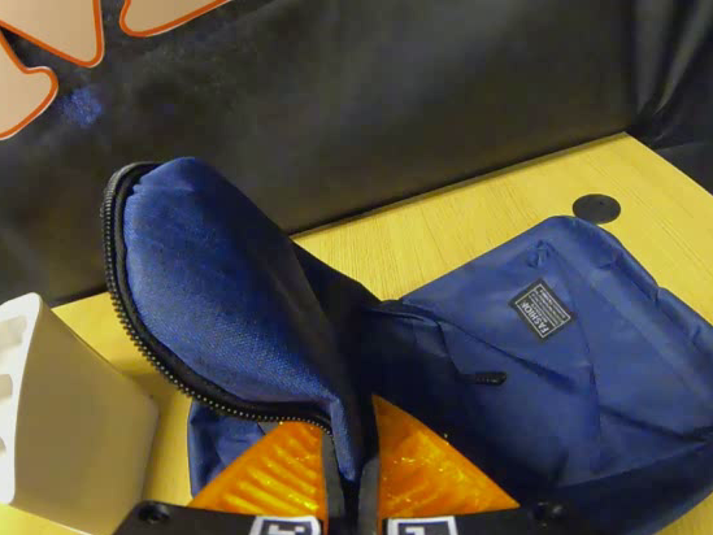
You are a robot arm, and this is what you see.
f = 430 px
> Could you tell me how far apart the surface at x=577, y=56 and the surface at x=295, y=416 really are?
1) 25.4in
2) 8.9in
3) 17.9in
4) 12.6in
3)
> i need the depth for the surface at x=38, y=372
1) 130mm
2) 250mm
2)
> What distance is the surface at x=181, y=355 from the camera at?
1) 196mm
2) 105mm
2)
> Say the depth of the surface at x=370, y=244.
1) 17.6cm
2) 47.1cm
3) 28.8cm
2)
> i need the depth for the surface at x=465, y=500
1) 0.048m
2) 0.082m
2)
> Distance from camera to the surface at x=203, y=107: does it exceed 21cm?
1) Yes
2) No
1)
